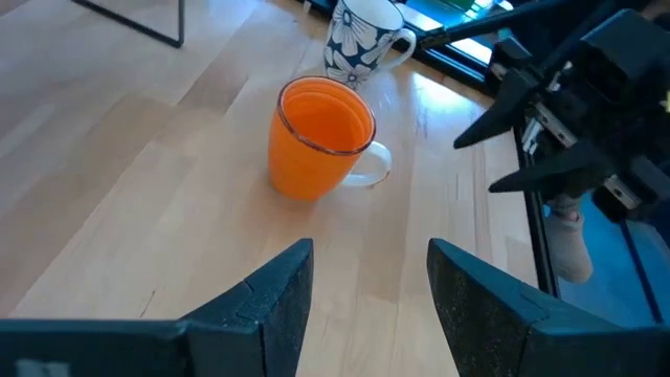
Picture-wise, is the orange mug at 321,129 up or down from the patterned mug at 366,29?
Options: down | up
down
Determine whether the gripper fingers lie to the left or right of the orange mug at 321,129 in image coordinates.
Options: left | right
right
